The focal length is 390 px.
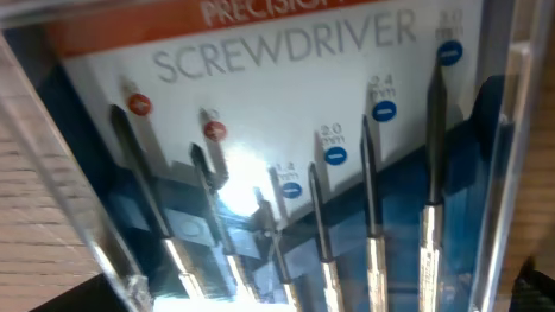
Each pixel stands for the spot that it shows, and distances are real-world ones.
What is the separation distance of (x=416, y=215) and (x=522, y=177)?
0.023 meters

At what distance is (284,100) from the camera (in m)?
0.065

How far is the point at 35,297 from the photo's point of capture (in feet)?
0.341

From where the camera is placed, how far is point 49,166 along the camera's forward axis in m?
0.080

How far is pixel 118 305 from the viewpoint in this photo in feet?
0.305

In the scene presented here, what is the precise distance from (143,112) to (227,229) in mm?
28

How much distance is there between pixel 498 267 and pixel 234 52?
0.078 metres

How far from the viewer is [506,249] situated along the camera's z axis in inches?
3.38

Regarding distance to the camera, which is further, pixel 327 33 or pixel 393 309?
pixel 393 309

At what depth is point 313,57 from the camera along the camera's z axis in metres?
0.061

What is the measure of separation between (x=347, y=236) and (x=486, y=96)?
3.7 cm

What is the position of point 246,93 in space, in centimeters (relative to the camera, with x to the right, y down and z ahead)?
(-0.5, -1.0, 6.5)

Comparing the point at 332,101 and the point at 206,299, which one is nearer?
the point at 332,101

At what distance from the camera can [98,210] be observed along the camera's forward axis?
78mm

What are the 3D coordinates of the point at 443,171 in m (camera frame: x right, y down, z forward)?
(0.031, 0.003, 0.070)

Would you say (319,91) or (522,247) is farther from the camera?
(522,247)

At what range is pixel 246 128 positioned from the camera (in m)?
0.068

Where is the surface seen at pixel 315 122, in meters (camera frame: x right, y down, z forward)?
(0.007, -0.006, 0.067)

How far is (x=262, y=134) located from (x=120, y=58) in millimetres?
26

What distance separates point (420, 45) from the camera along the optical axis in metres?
0.060

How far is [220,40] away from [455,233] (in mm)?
60
